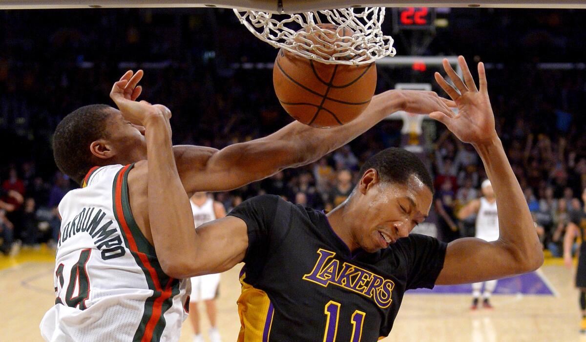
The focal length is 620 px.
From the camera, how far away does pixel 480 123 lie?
2.23 meters

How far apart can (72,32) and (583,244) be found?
576 inches

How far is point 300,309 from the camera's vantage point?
2.01 metres

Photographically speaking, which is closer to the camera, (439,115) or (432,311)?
(439,115)

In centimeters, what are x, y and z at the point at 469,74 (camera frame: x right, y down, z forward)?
(63, -35, 221)

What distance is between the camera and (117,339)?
1949mm

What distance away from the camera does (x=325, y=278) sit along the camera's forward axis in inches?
81.0

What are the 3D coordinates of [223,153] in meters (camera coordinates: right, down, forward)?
(-0.27, -0.07, 2.40)

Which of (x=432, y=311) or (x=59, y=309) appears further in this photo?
(x=432, y=311)

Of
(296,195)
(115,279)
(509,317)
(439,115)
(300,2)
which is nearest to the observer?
(300,2)

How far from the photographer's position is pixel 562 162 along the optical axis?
14328 millimetres

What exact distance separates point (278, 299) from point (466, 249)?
0.76 m

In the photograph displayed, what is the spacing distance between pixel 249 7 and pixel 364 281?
1.00m

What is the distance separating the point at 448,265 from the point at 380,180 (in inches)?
17.4

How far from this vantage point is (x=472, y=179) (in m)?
13.4

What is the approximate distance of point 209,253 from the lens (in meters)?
1.89

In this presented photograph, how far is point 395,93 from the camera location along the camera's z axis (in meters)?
2.64

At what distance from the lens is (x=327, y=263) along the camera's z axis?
2.09 meters

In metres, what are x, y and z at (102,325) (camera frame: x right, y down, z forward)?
(-0.60, 0.49, 1.95)

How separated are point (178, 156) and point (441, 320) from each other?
6.20m

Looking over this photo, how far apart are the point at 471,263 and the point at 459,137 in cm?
46

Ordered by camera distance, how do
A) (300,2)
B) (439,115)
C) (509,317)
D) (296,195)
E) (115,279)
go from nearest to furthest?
(300,2), (115,279), (439,115), (509,317), (296,195)

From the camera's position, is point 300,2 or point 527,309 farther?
point 527,309
